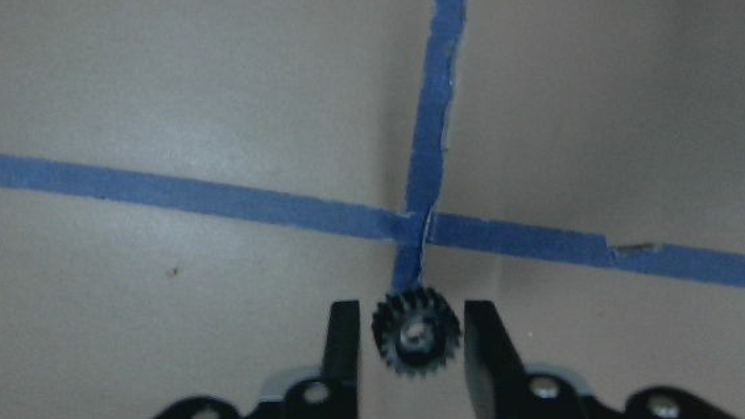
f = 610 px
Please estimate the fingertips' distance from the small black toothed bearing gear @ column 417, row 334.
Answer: Approximately 0.2 centimetres
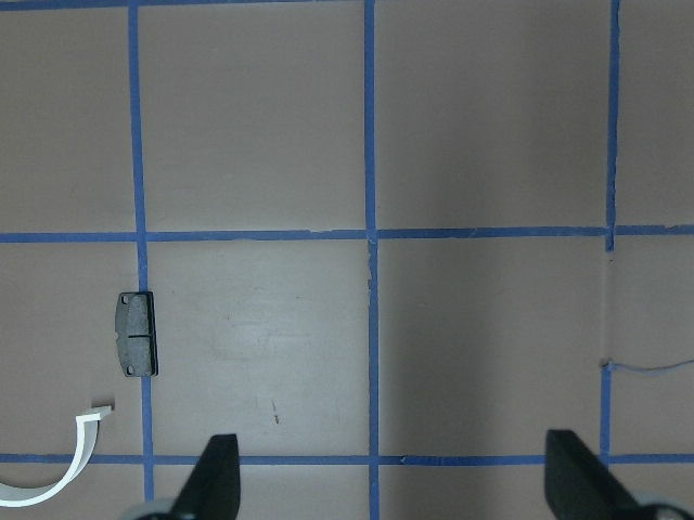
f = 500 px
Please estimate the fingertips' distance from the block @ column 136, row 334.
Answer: Approximately 43.0 centimetres
